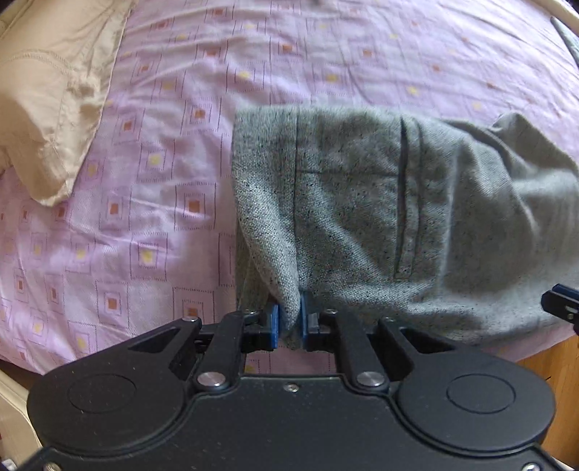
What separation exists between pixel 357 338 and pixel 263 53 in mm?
263

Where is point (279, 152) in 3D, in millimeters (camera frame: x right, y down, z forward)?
(-7, -48, 150)

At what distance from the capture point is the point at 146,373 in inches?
2.27

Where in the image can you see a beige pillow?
[47,101]

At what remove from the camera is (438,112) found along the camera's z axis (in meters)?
0.215

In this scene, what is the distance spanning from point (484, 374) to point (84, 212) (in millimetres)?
301

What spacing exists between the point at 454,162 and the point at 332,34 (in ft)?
0.629

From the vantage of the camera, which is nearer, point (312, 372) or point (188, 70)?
point (312, 372)

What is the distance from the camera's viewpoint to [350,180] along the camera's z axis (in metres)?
0.154

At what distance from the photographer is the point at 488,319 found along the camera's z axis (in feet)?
0.523

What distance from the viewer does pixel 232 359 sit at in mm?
68

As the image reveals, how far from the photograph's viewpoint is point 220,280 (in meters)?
0.194

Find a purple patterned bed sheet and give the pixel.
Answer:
[152, 225]

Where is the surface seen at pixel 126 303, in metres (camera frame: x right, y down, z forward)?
(-0.139, 0.055, 0.191)

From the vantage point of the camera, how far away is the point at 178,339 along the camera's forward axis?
79 millimetres

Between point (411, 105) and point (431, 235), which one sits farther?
point (411, 105)

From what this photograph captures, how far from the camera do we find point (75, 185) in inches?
8.24

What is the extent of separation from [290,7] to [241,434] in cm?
37.0

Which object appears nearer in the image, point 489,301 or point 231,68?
point 489,301
